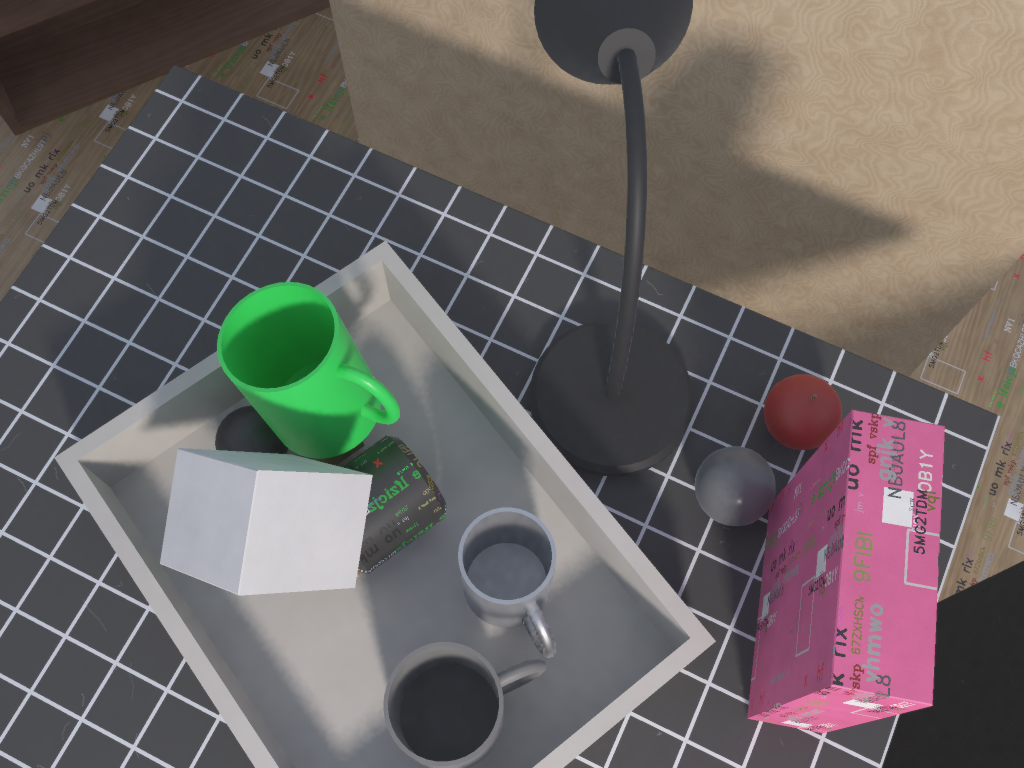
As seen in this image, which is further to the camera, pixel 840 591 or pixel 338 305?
pixel 338 305

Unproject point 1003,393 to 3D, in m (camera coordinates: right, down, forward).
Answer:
(0.778, 0.015, 1.722)

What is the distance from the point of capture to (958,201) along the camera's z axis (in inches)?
43.30

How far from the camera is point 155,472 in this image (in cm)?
87.8

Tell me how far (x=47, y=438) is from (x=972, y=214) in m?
0.902

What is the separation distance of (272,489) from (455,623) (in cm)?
22.1

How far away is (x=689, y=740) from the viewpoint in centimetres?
80.8

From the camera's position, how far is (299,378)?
85.4cm

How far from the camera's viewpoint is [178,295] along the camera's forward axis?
0.939 metres

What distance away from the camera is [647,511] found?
87.2 centimetres

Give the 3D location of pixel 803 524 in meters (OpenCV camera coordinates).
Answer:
(0.199, 0.096, 0.743)

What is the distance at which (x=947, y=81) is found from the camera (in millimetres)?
969

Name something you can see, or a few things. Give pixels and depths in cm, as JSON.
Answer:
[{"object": "box", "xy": [265, 521], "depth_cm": 68.1}]

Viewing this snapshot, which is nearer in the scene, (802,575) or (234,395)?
(802,575)

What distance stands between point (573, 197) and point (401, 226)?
0.509 metres

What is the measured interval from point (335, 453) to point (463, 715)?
0.217 metres

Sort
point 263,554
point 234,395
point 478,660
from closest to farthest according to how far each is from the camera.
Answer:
point 263,554
point 478,660
point 234,395

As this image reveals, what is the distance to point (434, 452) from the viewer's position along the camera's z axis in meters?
0.886
